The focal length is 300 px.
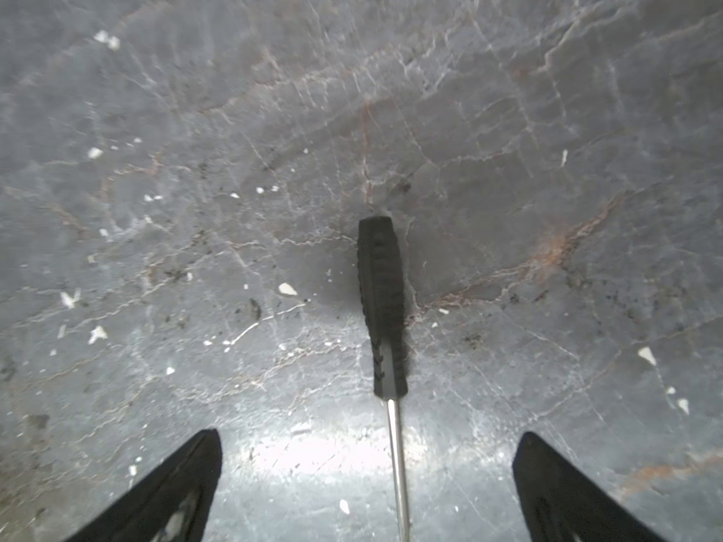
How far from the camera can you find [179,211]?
15.7 cm

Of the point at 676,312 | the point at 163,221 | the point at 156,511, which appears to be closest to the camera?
the point at 156,511

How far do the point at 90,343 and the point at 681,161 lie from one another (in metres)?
0.293

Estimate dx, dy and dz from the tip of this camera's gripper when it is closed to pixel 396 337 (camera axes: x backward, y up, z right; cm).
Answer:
(-3.8, 2.3, 1.3)

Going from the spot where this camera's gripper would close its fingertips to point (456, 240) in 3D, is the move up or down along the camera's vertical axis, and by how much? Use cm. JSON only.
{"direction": "up", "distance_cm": 6.3}

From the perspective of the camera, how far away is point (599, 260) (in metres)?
0.126

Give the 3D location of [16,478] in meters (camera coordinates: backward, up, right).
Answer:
(-0.187, -0.115, -0.203)

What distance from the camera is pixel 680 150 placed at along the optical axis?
0.388ft

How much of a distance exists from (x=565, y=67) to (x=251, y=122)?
14.1 centimetres

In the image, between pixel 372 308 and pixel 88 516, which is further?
pixel 88 516

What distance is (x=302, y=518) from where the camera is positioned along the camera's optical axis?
0.157 meters

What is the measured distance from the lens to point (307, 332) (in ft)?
0.493

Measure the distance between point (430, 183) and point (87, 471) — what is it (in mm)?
238

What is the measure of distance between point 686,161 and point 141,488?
209 millimetres

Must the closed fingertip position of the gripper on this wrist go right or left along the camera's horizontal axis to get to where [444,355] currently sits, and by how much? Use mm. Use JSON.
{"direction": "right", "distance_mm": 36}

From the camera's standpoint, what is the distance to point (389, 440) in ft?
0.481

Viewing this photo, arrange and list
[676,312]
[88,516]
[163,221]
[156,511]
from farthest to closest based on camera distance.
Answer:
1. [88,516]
2. [163,221]
3. [676,312]
4. [156,511]

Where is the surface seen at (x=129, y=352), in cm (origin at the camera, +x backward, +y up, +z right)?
(-16.8, -4.1, -12.4)

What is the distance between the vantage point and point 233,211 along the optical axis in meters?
0.152

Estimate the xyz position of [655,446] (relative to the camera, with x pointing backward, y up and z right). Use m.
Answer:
(-0.127, -0.071, 0.127)

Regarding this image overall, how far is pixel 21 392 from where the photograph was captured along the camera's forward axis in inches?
7.15

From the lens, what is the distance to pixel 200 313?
0.521 feet

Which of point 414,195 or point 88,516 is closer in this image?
point 414,195

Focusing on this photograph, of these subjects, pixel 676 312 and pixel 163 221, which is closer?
pixel 676 312

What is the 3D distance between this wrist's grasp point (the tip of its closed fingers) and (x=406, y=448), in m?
0.062

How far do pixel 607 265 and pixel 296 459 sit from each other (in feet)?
0.550

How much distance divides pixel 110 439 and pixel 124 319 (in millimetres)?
65
